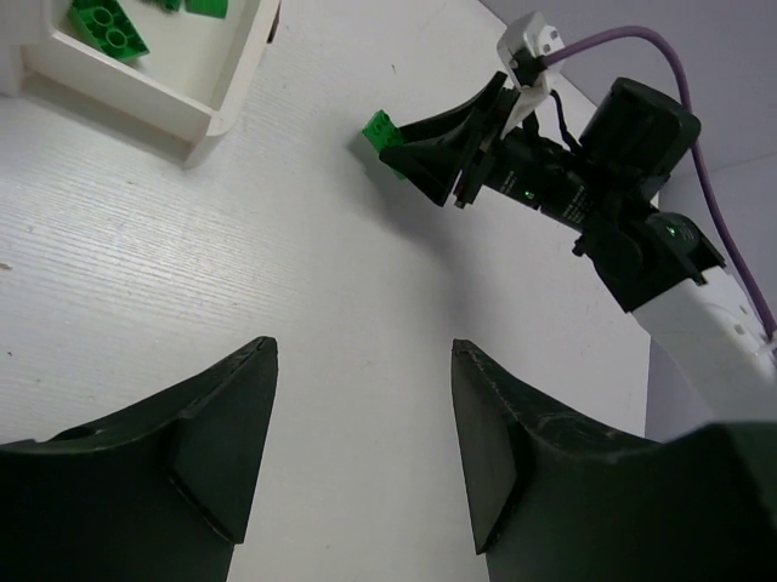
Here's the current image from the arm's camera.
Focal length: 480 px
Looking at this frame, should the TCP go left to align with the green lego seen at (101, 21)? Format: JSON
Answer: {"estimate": true}
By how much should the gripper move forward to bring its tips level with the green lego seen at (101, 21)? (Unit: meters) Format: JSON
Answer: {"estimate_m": 0.284}
